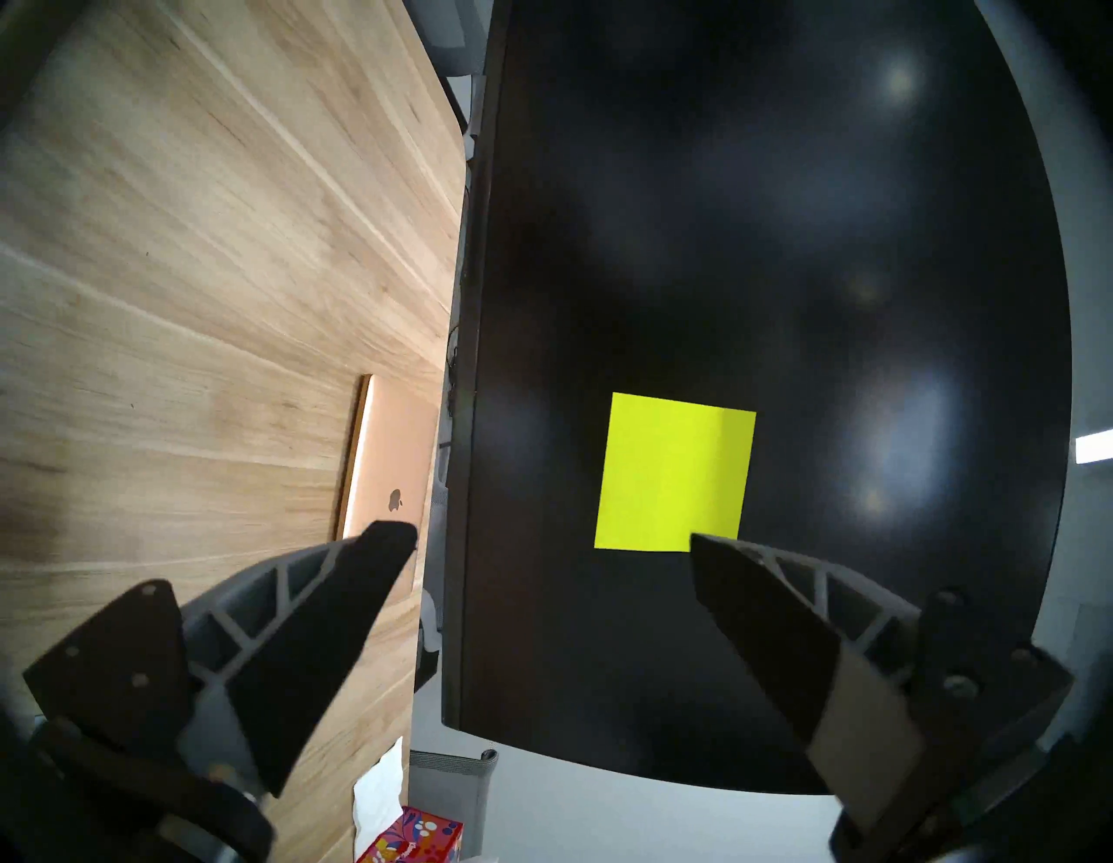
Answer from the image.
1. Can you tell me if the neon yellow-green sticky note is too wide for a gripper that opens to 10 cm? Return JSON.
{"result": false}
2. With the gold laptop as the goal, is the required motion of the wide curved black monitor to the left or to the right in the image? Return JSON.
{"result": "left"}
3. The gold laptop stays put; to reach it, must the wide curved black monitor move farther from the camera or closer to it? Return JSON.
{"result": "farther"}
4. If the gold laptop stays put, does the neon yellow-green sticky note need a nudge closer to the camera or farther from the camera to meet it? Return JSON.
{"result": "farther"}
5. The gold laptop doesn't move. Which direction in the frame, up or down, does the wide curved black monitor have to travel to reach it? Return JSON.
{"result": "down"}
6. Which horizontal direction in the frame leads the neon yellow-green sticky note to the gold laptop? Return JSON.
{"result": "left"}
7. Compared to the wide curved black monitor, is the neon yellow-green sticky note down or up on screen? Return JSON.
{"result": "down"}
